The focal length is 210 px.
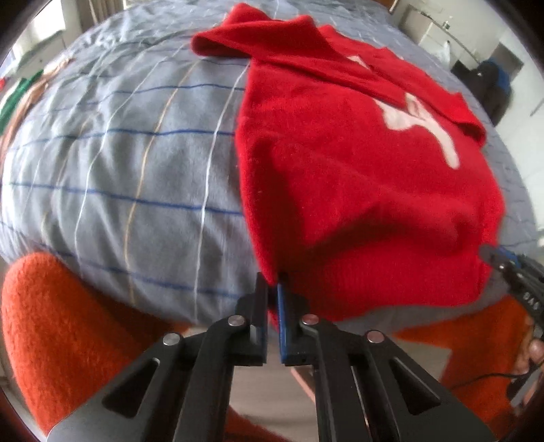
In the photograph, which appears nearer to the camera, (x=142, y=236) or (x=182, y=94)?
(x=142, y=236)

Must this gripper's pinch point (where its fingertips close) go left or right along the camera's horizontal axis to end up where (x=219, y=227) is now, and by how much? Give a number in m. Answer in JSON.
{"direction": "left", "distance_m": 0.029}

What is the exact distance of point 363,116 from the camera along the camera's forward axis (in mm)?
157

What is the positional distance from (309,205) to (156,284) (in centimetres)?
10.8

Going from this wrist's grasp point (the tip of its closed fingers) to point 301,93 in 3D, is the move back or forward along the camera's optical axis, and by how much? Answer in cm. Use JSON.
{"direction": "forward", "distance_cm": 2.4}

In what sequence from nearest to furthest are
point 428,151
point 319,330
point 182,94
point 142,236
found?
point 319,330 < point 142,236 < point 182,94 < point 428,151

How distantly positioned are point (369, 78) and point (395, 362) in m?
0.29

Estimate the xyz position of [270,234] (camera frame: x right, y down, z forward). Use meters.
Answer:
(0.000, 0.004, 0.110)

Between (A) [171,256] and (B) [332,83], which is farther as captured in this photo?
(B) [332,83]

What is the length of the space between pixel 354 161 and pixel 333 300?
97 mm

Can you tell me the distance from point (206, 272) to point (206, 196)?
45 mm

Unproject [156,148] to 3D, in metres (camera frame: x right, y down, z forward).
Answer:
(-0.076, -0.051, 0.118)

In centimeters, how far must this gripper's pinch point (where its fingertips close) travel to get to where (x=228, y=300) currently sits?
2.9

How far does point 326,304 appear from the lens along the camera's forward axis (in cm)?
11.4

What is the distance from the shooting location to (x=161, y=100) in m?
0.13

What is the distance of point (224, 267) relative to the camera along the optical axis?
120mm

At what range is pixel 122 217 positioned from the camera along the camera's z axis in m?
0.11

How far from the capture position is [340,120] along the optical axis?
15.0 cm

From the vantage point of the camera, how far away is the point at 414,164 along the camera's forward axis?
0.482ft

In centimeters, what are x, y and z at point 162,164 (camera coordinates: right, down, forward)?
(-6.8, -3.9, 11.7)

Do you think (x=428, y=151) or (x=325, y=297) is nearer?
(x=325, y=297)

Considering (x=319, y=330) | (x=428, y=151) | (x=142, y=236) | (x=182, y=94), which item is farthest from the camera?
(x=428, y=151)

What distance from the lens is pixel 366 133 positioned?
0.15 m

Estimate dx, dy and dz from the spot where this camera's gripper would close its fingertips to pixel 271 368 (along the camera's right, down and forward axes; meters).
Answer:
(0.004, 0.420, 0.426)

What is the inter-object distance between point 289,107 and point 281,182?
0.07 m

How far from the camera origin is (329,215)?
114 mm

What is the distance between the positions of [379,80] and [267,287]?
11.66 inches
